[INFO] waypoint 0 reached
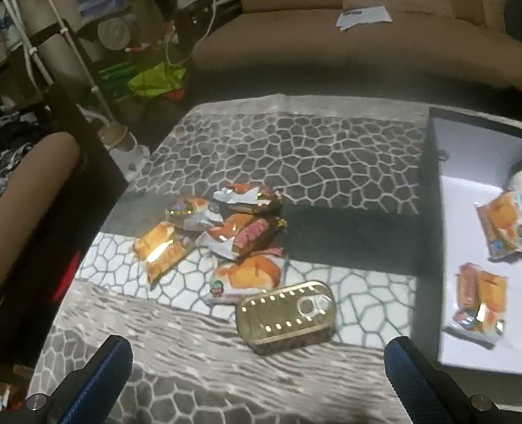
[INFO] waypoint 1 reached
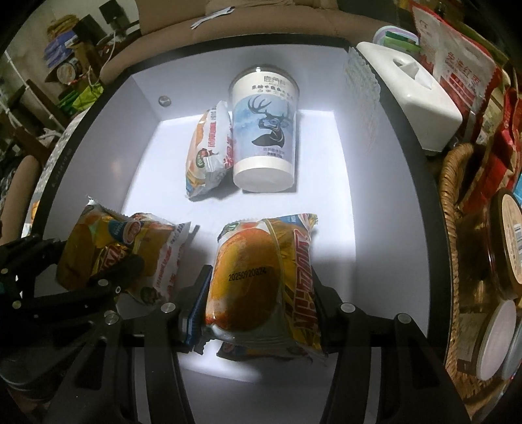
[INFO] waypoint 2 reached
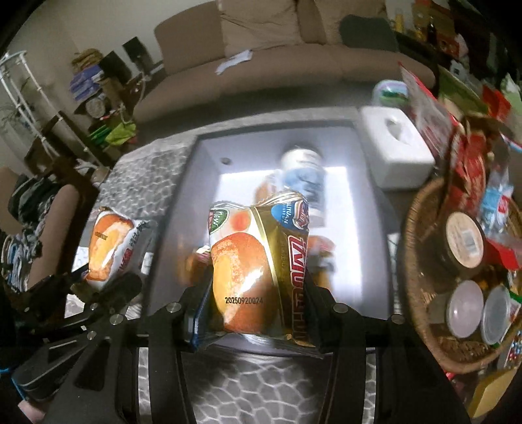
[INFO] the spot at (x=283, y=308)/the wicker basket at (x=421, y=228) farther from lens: wicker basket at (x=421, y=228)
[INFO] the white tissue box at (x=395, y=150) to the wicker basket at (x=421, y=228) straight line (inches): 6
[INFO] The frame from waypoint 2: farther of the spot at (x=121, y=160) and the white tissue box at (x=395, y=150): spot at (x=121, y=160)
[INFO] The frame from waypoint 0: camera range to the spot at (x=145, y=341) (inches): 13
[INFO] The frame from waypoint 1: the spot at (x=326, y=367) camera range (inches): 5
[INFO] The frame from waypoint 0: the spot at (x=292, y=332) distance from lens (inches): 11
